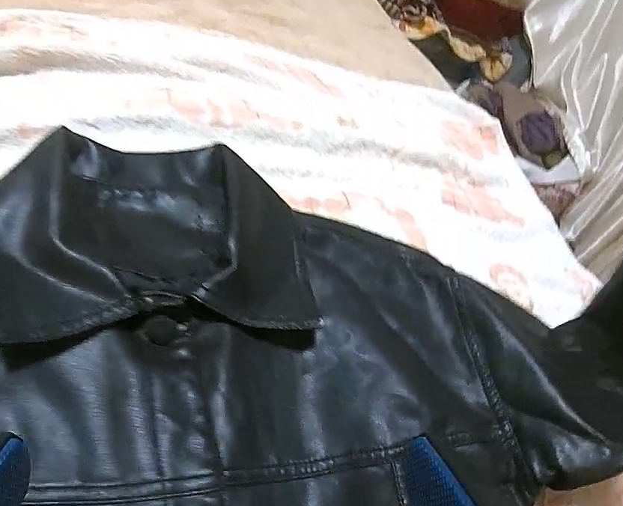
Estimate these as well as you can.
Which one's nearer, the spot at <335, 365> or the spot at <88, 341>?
spot at <88, 341>

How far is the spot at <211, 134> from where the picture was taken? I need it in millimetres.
364

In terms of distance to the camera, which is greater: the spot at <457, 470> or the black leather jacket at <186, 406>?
black leather jacket at <186, 406>

